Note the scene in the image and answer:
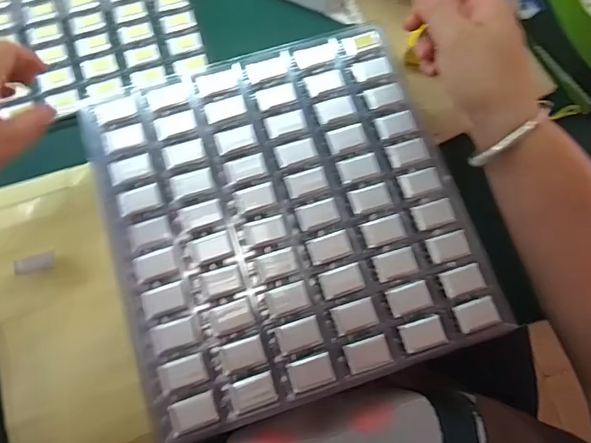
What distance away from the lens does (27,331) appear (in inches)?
14.37

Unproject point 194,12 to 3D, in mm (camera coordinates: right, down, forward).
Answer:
(-103, -212, 433)

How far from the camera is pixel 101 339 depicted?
0.378m

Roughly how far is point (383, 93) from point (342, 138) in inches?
2.09

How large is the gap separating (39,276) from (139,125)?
15.8cm

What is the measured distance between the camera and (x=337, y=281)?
1.114ft

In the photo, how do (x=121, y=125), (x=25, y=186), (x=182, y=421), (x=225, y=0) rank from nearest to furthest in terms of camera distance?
(x=182, y=421) → (x=121, y=125) → (x=25, y=186) → (x=225, y=0)

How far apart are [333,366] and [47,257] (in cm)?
25.1

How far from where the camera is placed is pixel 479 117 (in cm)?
32.2

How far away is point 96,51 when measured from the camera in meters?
0.417

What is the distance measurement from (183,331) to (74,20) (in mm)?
327

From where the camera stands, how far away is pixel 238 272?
33.4 centimetres

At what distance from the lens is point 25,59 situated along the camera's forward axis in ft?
0.947

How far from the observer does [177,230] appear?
1.116 feet

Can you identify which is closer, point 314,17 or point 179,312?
point 179,312

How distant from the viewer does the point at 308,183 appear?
13.85 inches

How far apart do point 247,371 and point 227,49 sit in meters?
0.298

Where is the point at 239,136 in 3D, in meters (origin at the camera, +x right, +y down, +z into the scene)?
(-0.046, -0.069, 0.356)

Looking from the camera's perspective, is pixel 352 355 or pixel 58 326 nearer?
pixel 352 355

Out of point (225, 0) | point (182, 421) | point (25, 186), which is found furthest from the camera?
point (225, 0)

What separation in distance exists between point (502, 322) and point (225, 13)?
0.372 meters

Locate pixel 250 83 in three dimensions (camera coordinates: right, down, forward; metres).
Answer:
(-0.038, -0.116, 0.366)
